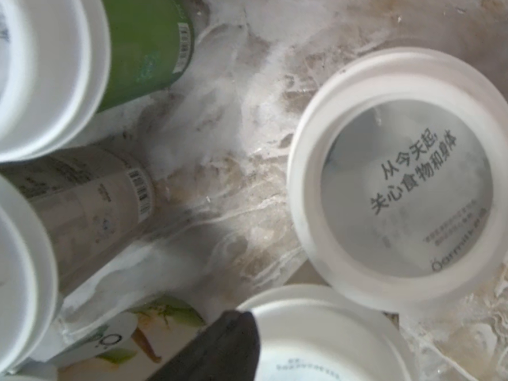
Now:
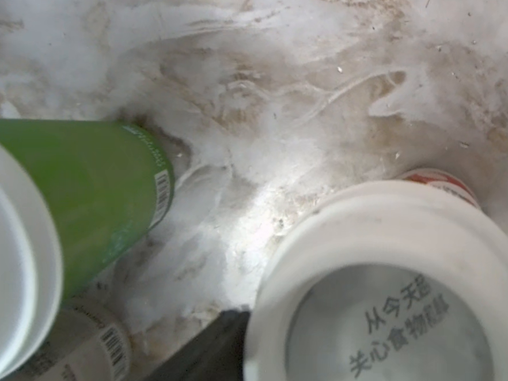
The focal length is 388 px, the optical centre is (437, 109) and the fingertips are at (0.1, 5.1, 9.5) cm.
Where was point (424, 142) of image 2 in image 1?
[424, 7]
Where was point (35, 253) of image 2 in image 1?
[93, 27]
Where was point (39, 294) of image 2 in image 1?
[96, 65]
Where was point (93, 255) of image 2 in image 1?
[130, 68]
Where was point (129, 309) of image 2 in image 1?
[152, 157]
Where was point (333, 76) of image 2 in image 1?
out of view
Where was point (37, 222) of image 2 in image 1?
[92, 5]
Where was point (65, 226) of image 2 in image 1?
[112, 21]
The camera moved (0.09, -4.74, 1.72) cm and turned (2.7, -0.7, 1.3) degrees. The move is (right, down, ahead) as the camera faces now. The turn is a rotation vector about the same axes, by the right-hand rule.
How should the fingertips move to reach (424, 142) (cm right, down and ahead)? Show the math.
Match in image 1: (424, 7)
Lens distortion: small, but non-square pixels can throw off triangulation
Depth ≈ 16.1 cm
Right of the camera = (x - centre x) · depth / focal length = (424 - 437) · 16.1 / 388 = -0.5 cm
Down from the camera = (y - centre y) · depth / focal length = (142 - 109) · 16.1 / 388 = 1.4 cm
Offset = (right, down, depth) - fingertips = (-0.5, 1.4, 16.1) - (0.1, 5.1, 9.5) = (-0.6, -3.7, 6.6) cm
Between the fingers? no
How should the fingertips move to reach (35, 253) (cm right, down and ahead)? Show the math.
Match in image 1: (93, 27)
Lens distortion: small
Without the rotation = (93, 27) rotated by (-2.7, 0.7, -1.3) degrees = (103, 54)
Shift in y = 54 - 253 = -199 px
Pixels from centre = 54 - 109 = -55 px
Depth = (focal length · move down - pixels from centre · move ahead) / shift = (388 · (-4.74) - (-55) · 1.72) / (-199) = (-1839.12 - (-94.6)) / (-199) = -1744.52 / (-199) = 8.8 cm
Right of the camera ≈ -9.1 cm
Down from the camera ≈ 3.1 cm
Offset = (right, down, depth) - fingertips = (-9.1, 3.1, 8.8) - (0.1, 5.1, 9.5) = (-9.2, -2.0, -0.7) cm
Between the fingers? no
